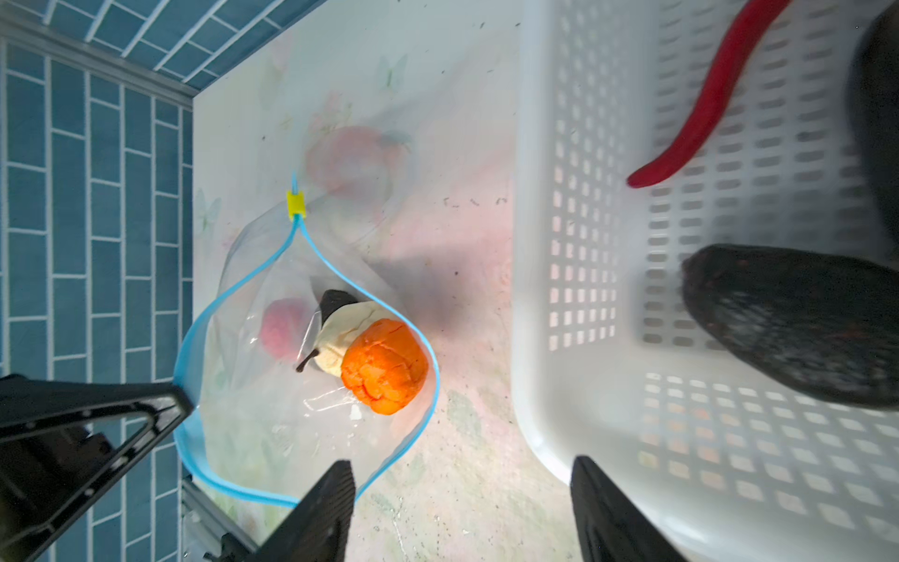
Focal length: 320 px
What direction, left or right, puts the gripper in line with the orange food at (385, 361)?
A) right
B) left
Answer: B)
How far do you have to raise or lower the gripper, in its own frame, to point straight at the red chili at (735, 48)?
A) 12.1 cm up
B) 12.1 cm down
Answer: A)
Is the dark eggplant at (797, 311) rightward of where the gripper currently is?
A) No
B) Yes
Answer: B)
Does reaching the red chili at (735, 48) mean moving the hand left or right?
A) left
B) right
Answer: B)
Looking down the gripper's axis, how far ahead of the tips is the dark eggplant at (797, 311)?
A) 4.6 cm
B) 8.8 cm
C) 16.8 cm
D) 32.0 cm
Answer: A)
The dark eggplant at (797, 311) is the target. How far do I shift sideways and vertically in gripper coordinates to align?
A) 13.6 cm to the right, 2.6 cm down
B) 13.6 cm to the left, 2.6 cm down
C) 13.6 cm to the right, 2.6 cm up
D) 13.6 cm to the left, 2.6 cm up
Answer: C)
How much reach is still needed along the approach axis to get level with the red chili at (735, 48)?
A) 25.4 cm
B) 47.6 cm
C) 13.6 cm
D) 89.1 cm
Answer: C)
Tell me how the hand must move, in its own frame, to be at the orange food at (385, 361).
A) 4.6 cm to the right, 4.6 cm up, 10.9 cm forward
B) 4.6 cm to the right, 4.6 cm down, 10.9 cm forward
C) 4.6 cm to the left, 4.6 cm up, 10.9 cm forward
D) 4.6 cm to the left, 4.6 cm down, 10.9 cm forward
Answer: D)
